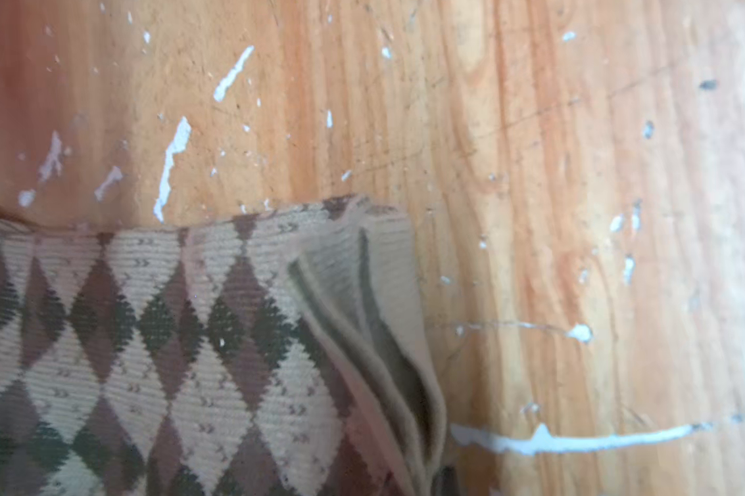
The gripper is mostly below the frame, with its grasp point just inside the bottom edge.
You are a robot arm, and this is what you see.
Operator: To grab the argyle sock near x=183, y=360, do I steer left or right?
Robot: left
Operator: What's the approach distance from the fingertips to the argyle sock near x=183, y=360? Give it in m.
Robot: 0.038 metres
